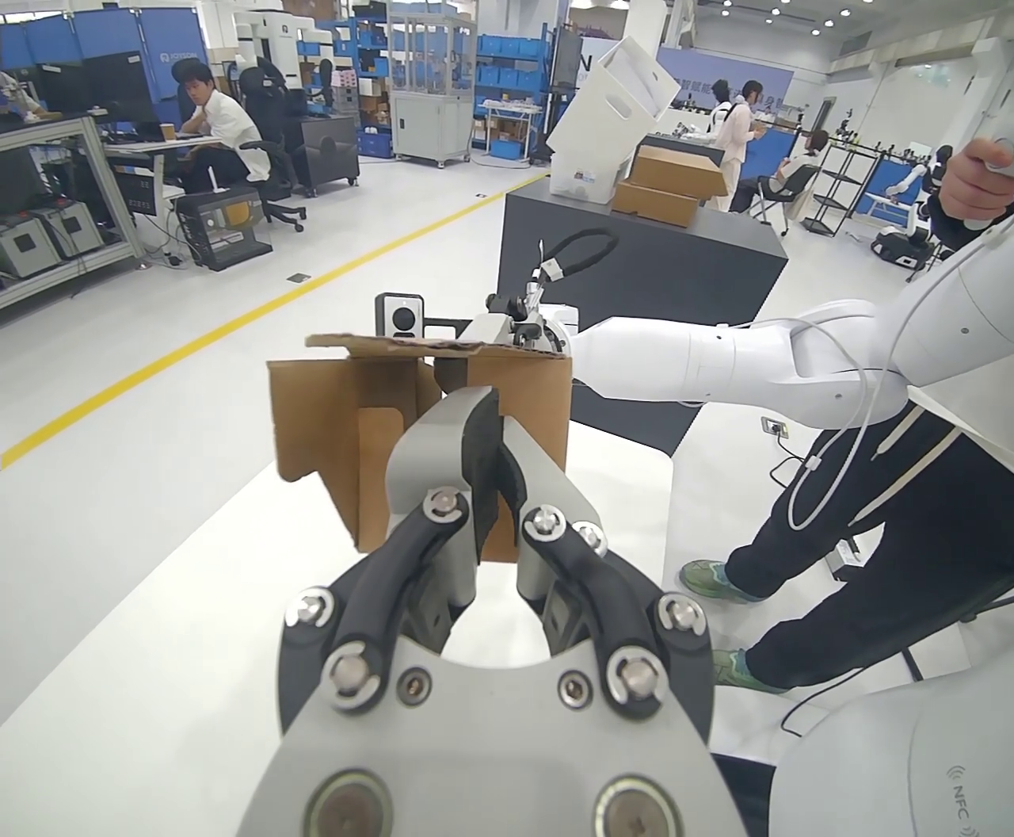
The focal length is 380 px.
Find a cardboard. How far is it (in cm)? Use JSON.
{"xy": [642, 201], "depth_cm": 97.5}
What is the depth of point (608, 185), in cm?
102.2
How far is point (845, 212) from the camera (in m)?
5.001
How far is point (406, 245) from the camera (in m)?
3.063
